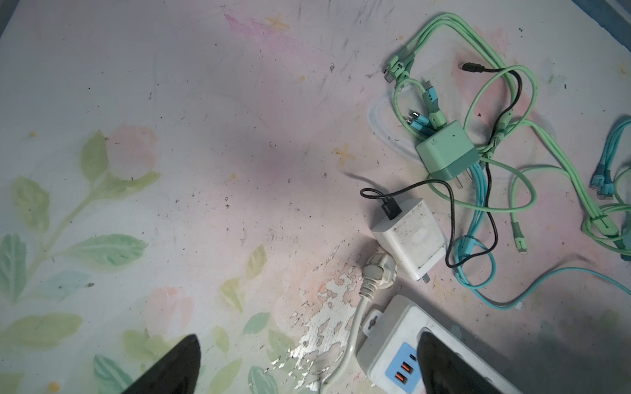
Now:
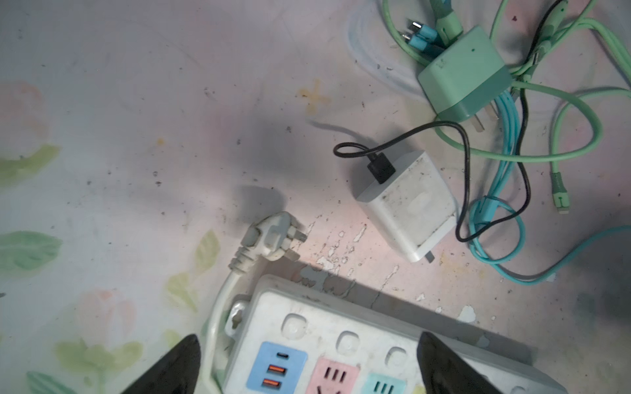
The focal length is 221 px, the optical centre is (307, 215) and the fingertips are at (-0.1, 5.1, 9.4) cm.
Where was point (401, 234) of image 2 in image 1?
[406, 258]
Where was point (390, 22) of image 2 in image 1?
[398, 110]
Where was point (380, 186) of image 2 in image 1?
[391, 221]
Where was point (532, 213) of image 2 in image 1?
[500, 252]
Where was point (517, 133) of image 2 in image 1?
[485, 191]
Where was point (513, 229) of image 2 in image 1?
[487, 263]
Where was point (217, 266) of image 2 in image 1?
[262, 274]
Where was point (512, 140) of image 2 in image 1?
[482, 196]
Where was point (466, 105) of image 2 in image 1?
[450, 170]
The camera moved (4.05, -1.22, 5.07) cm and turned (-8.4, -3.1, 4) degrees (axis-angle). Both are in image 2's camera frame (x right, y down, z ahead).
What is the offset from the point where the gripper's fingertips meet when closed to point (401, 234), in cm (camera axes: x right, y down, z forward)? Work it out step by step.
Same point in image 1: (406, 258)
Lens distortion: small
Corrected for the turn = (406, 258) rotated by (8.4, 3.1, -4) degrees = (421, 218)
Shift in x = 421 - 401 = 20 px
Pixels from centre = 421 - 307 = 114 px
Depth = (focal length × move right - pixels from centre × move ahead) / shift = (221 × 4.05 - 114 × 5.07) / 20 = (895.05 - 577.98) / 20 = 317.07 / 20 = 15.9 cm
Right of the camera = (x - centre x) × depth / focal length = (401 - 307) × 15.9 / 221 = 6.8 cm
Down from the camera = (y - centre y) × depth / focal length = (234 - 215) × 15.9 / 221 = 1.4 cm
Offset = (right, down, depth) - fingertips = (6.8, 1.4, 15.9) - (-0.1, 5.1, 9.4) = (6.9, -3.7, 6.5) cm
If I closed now, would that point be between the fingertips? no
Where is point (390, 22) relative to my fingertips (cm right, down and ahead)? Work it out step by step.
Same point in image 1: (398, 110)
Lens distortion: small
Corrected for the turn = (398, 110) rotated by (8.4, 3.1, -4) degrees = (412, 56)
Shift in y = 56 - 22 = 34 px
Pixels from centre = 56 - 215 = -159 px
Depth = (focal length × move down - pixels from centre × move ahead) / shift = (221 × (-1.22) - (-159) × 5.07) / 34 = (-269.62 - (-806.13)) / 34 = 536.51 / 34 = 15.8 cm
Right of the camera ≈ 6.0 cm
Down from the camera ≈ -12.9 cm
Offset = (right, down, depth) - fingertips = (6.0, -12.9, 15.8) - (-0.1, 5.1, 9.4) = (6.1, -18.0, 6.4) cm
If I closed now, would that point be between the fingertips? no
